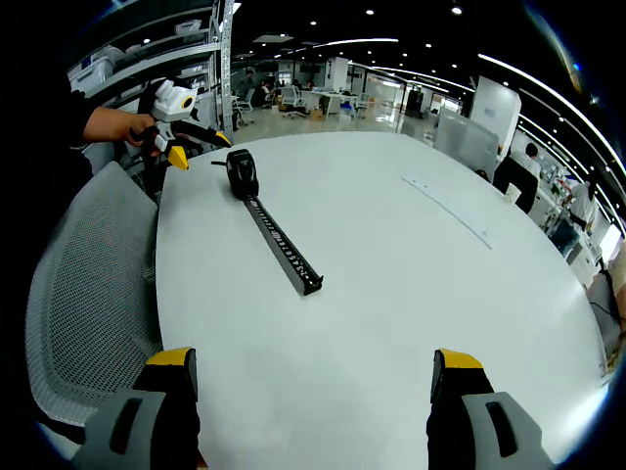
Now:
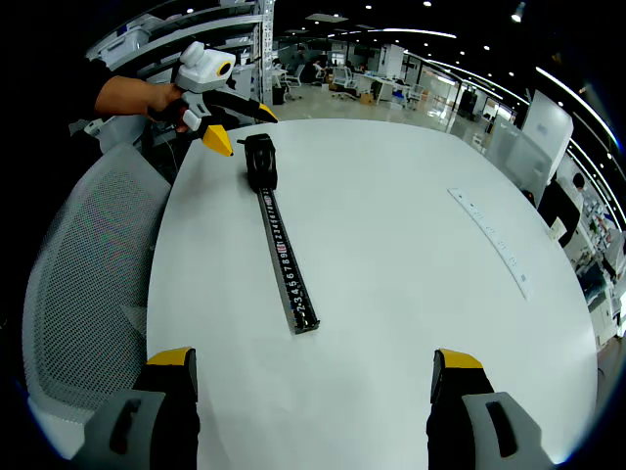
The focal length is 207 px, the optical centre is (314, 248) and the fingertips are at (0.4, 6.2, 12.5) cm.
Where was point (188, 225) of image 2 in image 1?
[183, 233]
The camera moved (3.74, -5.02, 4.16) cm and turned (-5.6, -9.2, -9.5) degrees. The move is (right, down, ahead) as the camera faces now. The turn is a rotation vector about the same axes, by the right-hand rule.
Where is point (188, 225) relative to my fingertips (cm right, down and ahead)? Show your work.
Same point in image 1: (183, 233)
Lens distortion: significant, but it mostly cancels in the depth
Corrected for the turn = (183, 233) rotated by (5.6, 9.2, 9.5) degrees = (229, 197)
Parallax in x = 229 - 188 = 41 px
Pixels from centre = 229 - 314 = -85 px
Depth = (focal length × move right - pixels from centre × move ahead) / parallax = (207 × 3.74 - (-85) × 4.16) / 41 = (774.18 - (-353.6)) / 41 = 1127.78 / 41 = 27.5 cm
Right of the camera ≈ -19.4 cm
Down from the camera ≈ -3.6 cm
From the fingertips = (right, down, depth) - fingertips = (-19.4, -3.6, 27.5) - (0.4, 6.2, 12.5) = (-19.8, -9.8, 15.0) cm
Between the fingers? no
